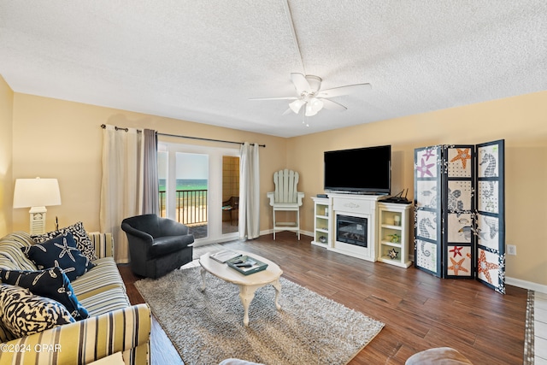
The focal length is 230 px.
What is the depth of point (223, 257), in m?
2.746
